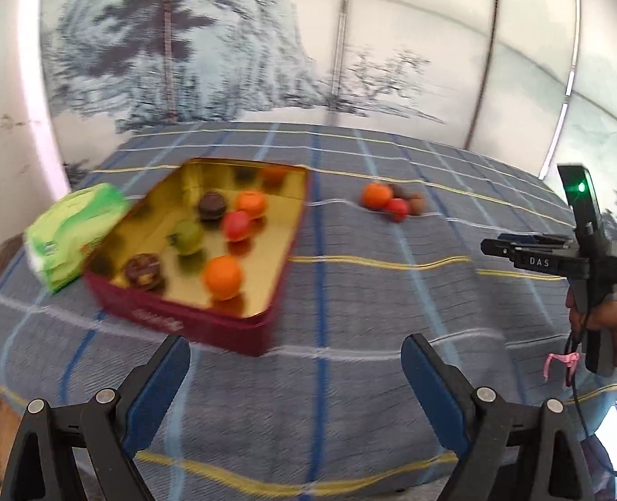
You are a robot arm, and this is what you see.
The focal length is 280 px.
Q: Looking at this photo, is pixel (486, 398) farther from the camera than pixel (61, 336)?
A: no
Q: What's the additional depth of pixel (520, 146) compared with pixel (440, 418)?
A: 0.748 m
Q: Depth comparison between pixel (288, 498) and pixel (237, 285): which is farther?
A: pixel (237, 285)
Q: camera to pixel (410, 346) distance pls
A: 0.099 m
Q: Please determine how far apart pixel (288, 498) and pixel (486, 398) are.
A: 0.141 m
